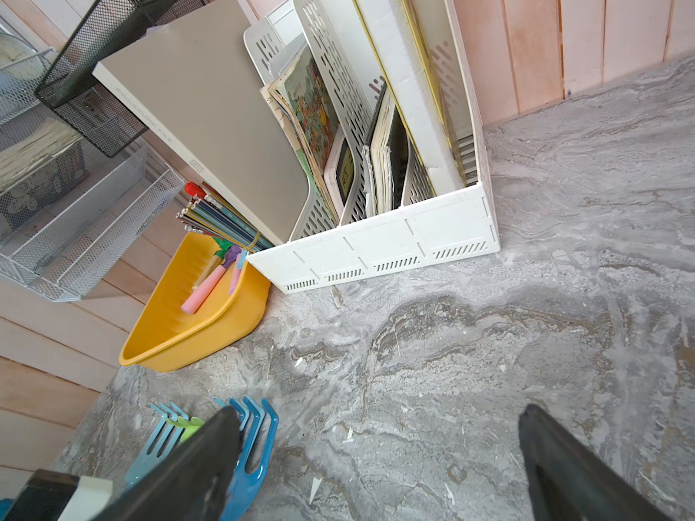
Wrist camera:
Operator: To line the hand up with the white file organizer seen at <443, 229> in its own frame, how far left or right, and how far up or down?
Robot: right by 65 mm, down by 29 mm
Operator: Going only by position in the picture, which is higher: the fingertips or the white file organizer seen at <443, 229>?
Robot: the white file organizer seen at <443, 229>
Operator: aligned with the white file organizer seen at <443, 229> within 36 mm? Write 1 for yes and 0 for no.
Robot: 0
